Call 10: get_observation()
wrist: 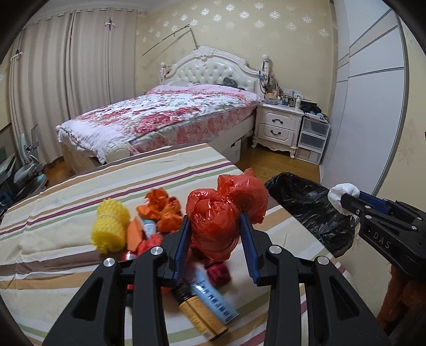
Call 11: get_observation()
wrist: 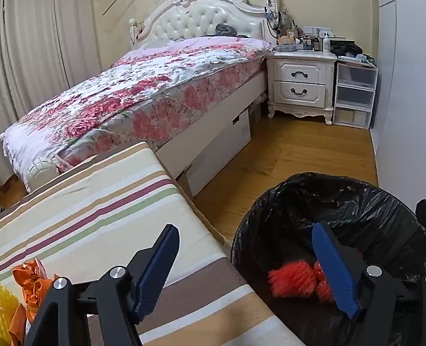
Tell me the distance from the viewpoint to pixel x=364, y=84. 124.9 cm
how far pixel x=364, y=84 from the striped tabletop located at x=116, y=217 174.0 cm
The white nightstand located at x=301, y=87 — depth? 147.7 cm
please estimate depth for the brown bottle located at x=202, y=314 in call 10 11.5 cm
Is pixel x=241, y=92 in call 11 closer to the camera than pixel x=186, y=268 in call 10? no
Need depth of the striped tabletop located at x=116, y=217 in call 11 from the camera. 22.4 cm
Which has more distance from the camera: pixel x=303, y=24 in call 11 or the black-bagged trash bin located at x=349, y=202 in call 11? pixel x=303, y=24 in call 11
